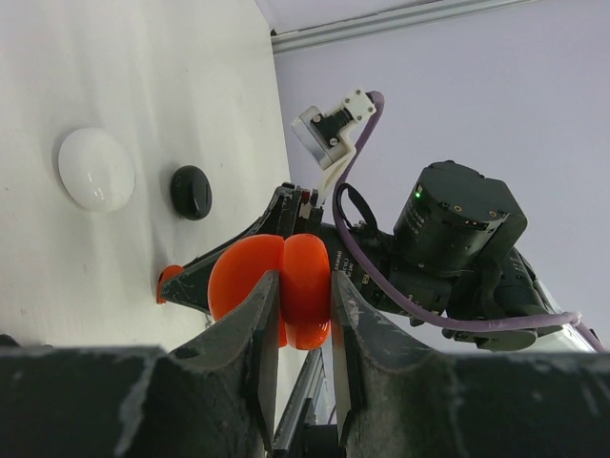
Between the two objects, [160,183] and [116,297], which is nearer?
[116,297]

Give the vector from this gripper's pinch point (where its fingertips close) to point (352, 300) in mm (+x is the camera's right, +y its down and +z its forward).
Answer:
(14, 2, -40)

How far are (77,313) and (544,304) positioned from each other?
1.052ft

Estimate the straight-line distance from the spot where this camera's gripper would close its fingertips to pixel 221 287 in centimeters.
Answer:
3.7

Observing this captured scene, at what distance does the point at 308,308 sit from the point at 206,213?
224 mm

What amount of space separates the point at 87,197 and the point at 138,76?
13.3cm

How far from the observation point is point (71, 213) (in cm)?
20.8

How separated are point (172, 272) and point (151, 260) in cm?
2.0

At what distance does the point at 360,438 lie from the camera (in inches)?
2.86

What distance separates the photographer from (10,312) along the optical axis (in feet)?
0.545

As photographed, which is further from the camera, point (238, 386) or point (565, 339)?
point (565, 339)

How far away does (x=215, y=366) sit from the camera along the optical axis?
6.1 centimetres

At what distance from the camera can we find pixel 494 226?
0.698ft

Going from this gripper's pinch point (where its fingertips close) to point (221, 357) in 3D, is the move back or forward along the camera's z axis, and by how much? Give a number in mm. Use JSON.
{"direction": "back", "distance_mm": 79}

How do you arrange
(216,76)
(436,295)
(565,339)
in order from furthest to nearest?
(216,76) > (565,339) > (436,295)

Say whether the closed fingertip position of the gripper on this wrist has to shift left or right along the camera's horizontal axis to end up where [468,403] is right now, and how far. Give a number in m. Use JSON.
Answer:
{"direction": "right", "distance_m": 0.016}

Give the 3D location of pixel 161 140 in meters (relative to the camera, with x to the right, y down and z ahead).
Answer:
(-0.126, -0.074, 0.311)

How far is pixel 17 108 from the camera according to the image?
18.3 cm

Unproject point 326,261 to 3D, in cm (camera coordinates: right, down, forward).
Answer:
(0.6, 1.3, 14.9)

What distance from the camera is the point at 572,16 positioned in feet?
2.454

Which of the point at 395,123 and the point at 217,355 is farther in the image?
the point at 395,123

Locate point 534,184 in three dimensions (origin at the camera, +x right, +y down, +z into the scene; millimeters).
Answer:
(482, -94, 797)

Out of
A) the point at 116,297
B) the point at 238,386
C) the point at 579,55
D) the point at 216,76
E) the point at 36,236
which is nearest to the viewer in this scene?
the point at 238,386

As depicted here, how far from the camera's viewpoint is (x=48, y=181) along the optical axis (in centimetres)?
19.4

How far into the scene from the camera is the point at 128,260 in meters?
0.250

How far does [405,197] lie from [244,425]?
2.686 feet

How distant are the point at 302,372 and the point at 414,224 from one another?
544 mm
